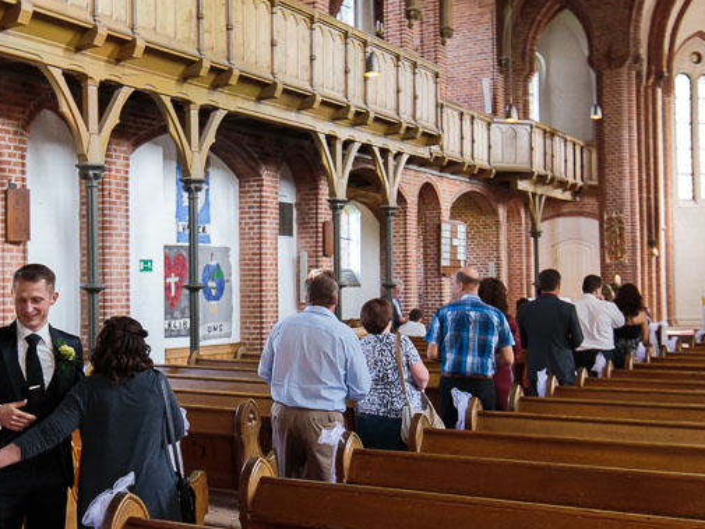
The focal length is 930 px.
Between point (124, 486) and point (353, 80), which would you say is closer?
point (124, 486)

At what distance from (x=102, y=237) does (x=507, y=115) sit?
42.2 feet

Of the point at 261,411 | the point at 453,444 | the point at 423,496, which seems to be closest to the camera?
the point at 423,496

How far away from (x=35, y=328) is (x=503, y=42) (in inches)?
842

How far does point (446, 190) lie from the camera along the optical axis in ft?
70.3

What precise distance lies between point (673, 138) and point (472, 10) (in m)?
11.1

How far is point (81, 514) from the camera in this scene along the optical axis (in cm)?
378

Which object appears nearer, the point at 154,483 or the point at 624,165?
the point at 154,483

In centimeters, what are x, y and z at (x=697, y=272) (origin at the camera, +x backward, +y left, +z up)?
(-3207, -1117, -29)

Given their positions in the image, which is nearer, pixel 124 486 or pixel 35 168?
pixel 124 486

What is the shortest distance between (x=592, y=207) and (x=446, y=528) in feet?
80.0

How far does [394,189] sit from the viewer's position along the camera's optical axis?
1660cm

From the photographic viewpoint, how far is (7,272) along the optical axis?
1055 centimetres

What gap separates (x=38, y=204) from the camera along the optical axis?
37.7 ft

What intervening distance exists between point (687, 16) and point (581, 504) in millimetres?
30821

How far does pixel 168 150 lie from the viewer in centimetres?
1412

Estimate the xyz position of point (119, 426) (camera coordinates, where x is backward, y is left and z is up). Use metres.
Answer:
(-3.69, 0.95, -0.66)

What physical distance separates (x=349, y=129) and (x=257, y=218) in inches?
84.1

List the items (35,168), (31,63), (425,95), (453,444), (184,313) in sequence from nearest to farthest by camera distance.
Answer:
(453,444)
(31,63)
(35,168)
(184,313)
(425,95)

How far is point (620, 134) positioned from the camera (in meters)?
26.6

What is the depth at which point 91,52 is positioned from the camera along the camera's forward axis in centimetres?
981

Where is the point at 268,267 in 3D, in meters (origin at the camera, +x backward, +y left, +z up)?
(-15.56, 1.42, -0.05)

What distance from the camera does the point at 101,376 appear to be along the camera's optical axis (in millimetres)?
3705
